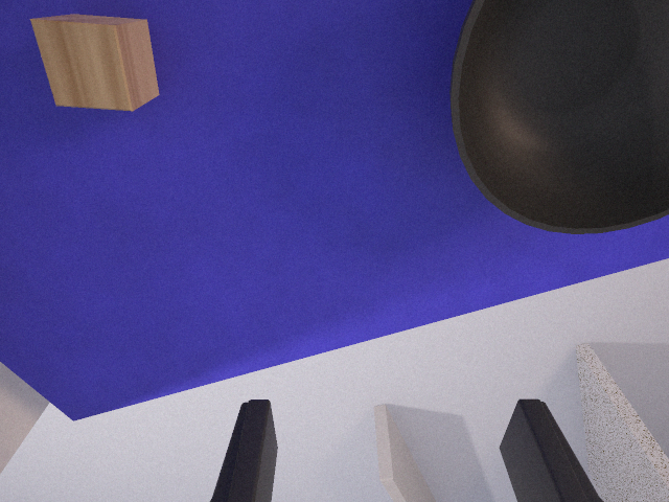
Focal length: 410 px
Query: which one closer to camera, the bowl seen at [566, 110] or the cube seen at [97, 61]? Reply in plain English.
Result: The cube, I think.
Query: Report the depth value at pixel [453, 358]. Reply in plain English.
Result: Approximately 144.1 cm.
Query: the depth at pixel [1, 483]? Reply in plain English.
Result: It's 194.5 cm away.
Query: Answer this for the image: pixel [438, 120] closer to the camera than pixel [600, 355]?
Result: Yes
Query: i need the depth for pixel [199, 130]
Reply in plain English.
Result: 22.0 cm from the camera.
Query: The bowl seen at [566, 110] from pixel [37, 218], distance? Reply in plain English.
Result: Approximately 30.9 cm.
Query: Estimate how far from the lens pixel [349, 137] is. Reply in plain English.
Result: 22.1 cm from the camera.
